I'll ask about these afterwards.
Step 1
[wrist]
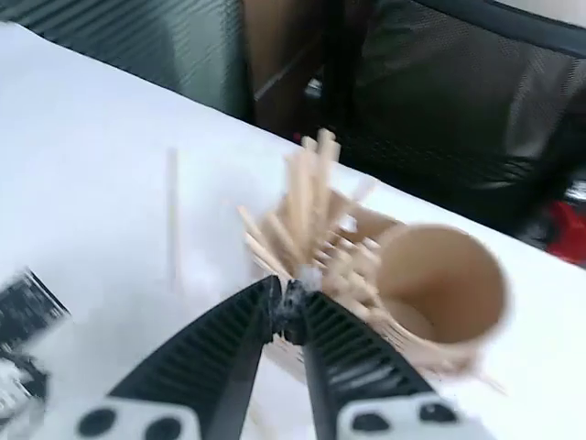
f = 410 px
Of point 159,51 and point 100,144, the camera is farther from point 159,51.
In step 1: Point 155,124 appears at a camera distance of 51 centimeters.
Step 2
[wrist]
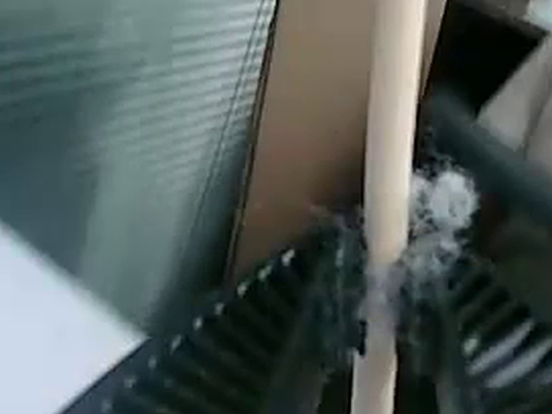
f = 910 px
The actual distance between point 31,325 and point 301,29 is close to 74 centimeters.
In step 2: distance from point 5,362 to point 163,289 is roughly 90 centimeters
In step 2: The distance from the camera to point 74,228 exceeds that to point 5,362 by 68 centimeters.
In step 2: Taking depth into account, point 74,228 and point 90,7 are 31 centimeters apart.
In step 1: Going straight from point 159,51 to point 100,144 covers 67 centimeters.
